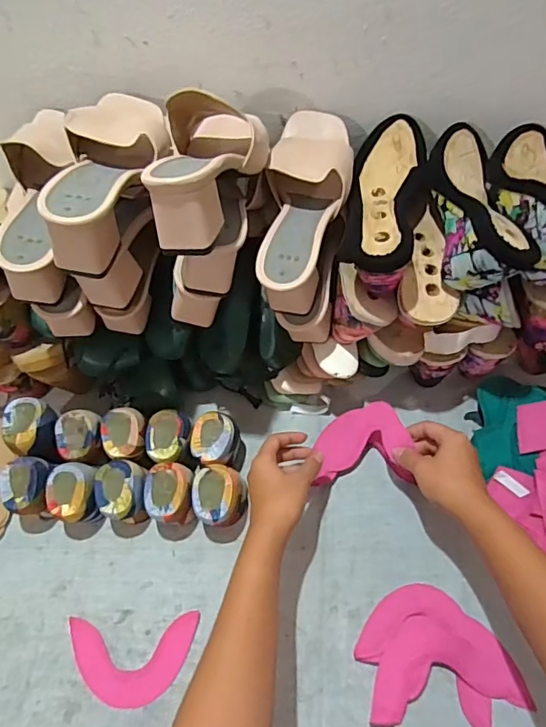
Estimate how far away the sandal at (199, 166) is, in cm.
45.7
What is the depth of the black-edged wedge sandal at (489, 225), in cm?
51.6
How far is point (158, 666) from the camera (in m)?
0.509
